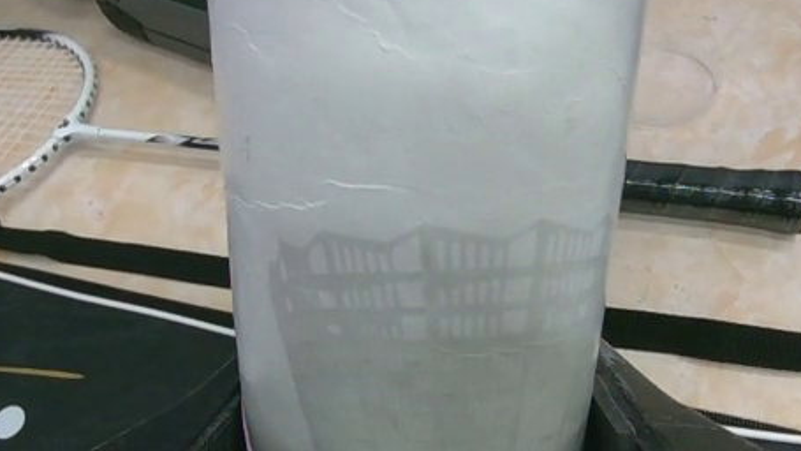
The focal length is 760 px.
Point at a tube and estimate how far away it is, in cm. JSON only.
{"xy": [426, 185], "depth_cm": 8.2}
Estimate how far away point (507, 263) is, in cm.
8.6
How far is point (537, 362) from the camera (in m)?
0.092
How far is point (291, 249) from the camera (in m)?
0.088
